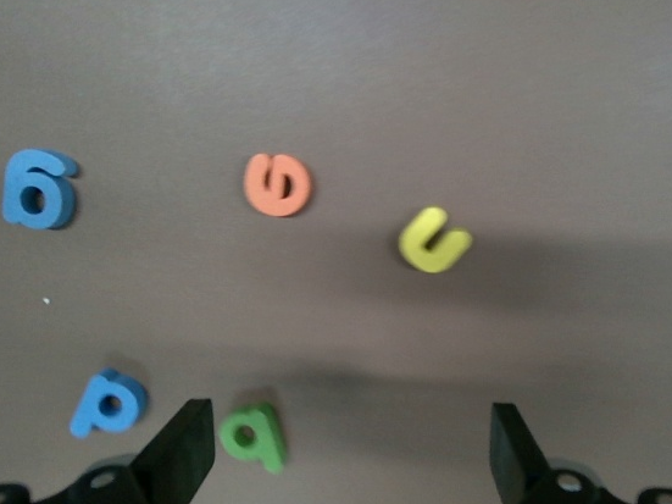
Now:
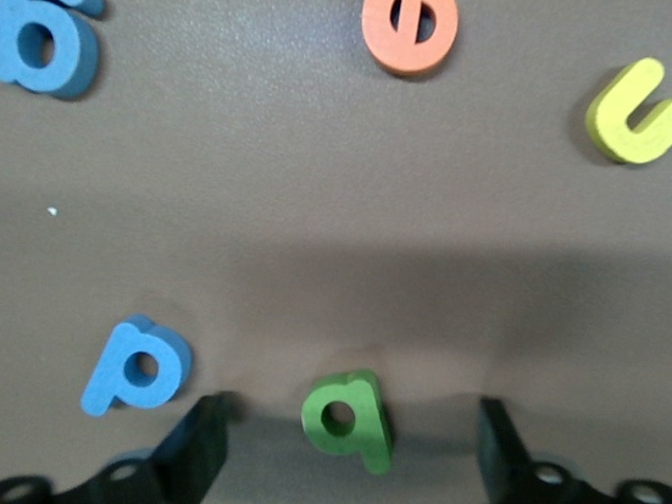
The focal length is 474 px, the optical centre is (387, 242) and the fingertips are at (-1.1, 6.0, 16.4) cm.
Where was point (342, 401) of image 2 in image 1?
[246, 426]
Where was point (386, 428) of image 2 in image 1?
[279, 441]
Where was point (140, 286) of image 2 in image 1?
[108, 349]
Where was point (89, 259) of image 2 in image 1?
[72, 331]
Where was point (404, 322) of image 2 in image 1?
[288, 371]
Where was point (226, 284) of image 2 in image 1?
[166, 348]
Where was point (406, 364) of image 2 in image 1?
[292, 398]
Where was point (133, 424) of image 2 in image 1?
[106, 443]
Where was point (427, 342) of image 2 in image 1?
[304, 384]
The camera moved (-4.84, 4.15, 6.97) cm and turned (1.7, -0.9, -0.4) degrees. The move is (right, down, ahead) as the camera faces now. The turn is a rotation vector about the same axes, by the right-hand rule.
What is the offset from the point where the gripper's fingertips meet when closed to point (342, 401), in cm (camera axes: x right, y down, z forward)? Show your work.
In image 1: (246, 426)
Lens distortion: small
With the camera's turn undone = (246, 426) rotated by (-1.7, 0.9, 0.4) degrees = (251, 441)
Parallax in x = 251 - 342 = -91 px
Pixels from centre = 251 - 387 = -136 px
Depth = (focal length × move right - pixels from centre × move ahead) / parallax = (474 × (-4.84) - (-136) × 6.97) / (-91) = (-2294.16 - (-947.92)) / (-91) = -1346.24 / (-91) = 14.8 cm
Right of the camera = (x - centre x) × depth / focal length = (342 - 387) × 14.8 / 474 = -1.4 cm
Down from the camera = (y - centre y) × depth / focal length = (401 - 242) × 14.8 / 474 = 5.0 cm
From the fingertips = (right, down, depth) - fingertips = (-1.4, 5.0, 14.8) - (-1.1, 6.0, 16.4) = (-0.3, -1.0, -1.6) cm
Is that point where the fingertips would close? maybe
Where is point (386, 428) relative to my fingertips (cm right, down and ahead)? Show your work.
In image 1: (279, 441)
Lens distortion: small
With the camera's turn undone = (279, 441) rotated by (-1.7, 0.9, 0.4) degrees = (284, 456)
Parallax in x = 284 - 386 = -102 px
Pixels from centre = 284 - 387 = -103 px
Depth = (focal length × move right - pixels from centre × move ahead) / parallax = (474 × (-4.84) - (-103) × 6.97) / (-102) = (-2294.16 - (-717.91)) / (-102) = -1576.25 / (-102) = 15.5 cm
Right of the camera = (x - centre x) × depth / focal length = (386 - 387) × 15.5 / 474 = 0.0 cm
Down from the camera = (y - centre y) × depth / focal length = (428 - 242) × 15.5 / 474 = 6.1 cm
From the fingertips = (right, down, depth) - fingertips = (0.0, 6.1, 15.5) - (-1.1, 6.0, 16.4) = (1.1, 0.1, -0.9) cm
Is that point where the fingertips would close? yes
